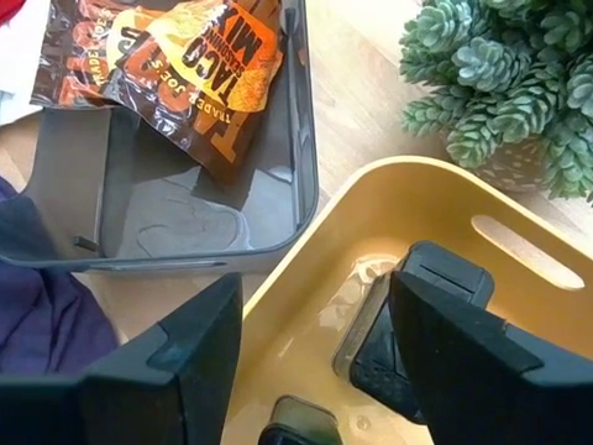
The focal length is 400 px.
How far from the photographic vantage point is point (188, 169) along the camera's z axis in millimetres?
252

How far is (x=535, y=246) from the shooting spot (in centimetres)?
16.3

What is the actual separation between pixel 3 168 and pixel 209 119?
0.515ft

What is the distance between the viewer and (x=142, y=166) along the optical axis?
254mm

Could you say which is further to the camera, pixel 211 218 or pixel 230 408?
pixel 211 218

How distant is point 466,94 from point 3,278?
214 millimetres

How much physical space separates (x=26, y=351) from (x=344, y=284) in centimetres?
16.6

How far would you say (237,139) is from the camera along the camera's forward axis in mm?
226

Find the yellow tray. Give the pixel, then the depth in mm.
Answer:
(524, 215), 156 mm

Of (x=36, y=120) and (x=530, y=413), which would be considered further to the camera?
(x=36, y=120)

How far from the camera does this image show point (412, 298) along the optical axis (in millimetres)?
91

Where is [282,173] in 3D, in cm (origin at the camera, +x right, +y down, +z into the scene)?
(-0.9, -3.0, 25.0)

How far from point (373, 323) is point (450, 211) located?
0.07 meters

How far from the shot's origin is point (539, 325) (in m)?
0.19

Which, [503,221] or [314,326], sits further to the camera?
[314,326]

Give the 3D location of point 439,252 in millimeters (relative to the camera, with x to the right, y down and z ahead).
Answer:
(51, 11, 146)

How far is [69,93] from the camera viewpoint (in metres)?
0.21

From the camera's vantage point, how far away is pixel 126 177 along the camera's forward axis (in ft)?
0.82
